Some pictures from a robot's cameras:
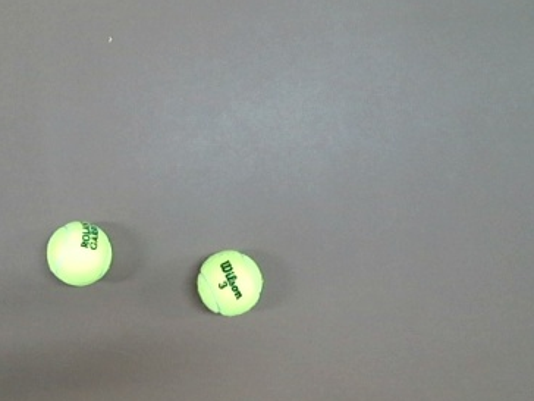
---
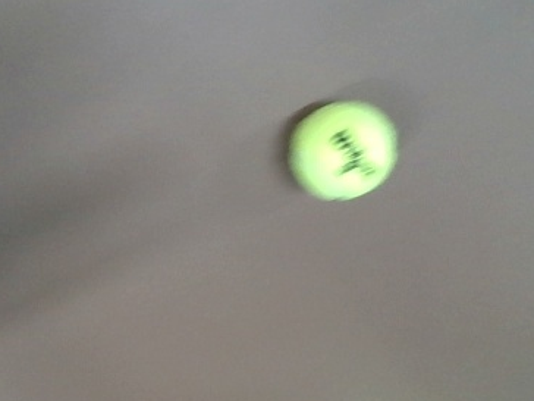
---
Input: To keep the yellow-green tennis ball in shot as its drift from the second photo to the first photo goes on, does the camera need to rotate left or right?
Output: left
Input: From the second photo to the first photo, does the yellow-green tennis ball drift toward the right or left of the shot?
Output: left
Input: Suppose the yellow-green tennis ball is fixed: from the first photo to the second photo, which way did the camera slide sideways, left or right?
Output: left
